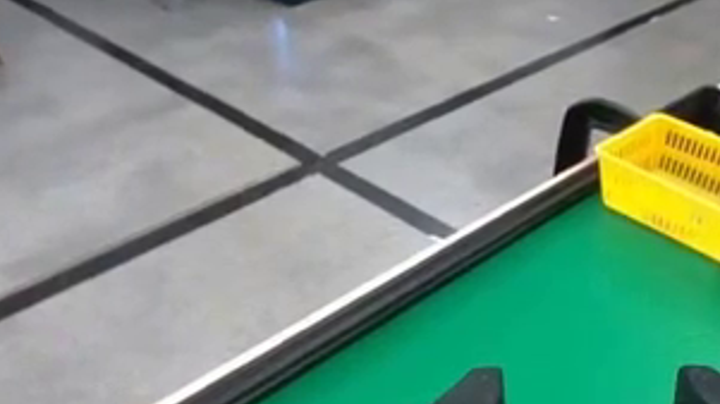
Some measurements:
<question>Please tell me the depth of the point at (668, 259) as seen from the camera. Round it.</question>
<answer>0.6 metres.</answer>
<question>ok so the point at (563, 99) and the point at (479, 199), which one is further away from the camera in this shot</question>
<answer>The point at (563, 99).</answer>
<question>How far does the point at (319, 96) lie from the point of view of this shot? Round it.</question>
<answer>3.3 metres.</answer>
